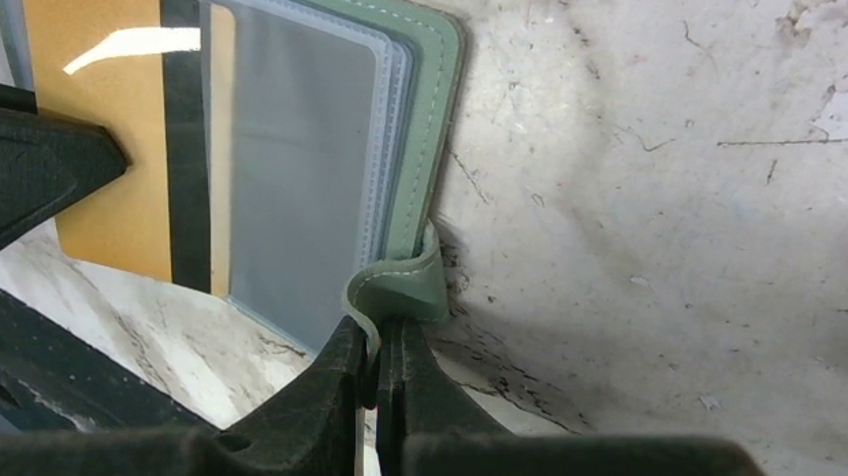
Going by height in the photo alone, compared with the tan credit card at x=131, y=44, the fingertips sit lower.
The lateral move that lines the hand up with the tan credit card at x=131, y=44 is 5.9 centimetres left.
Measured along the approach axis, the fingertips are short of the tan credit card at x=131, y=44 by 4.8 centimetres.
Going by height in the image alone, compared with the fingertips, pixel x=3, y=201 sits higher.
